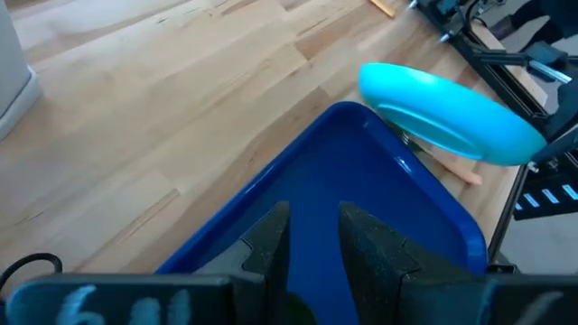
The white pot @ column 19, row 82 closer than 30 in to the fingertips? Yes
Is the tray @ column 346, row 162 further left than the gripper is? No
